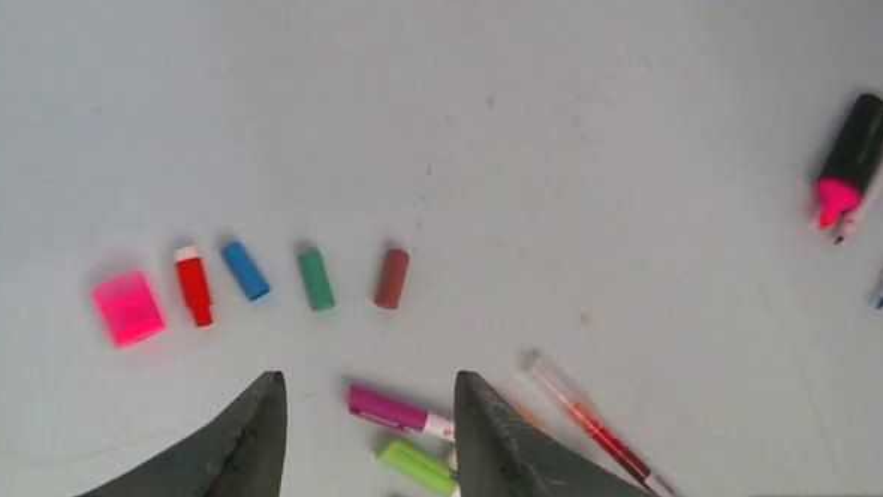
With the gripper as reference, the green cap at pixel x=309, y=261 sits to the left.
Seen from the camera, the green cap at pixel x=309, y=261 lies at a depth of 333 millimeters.
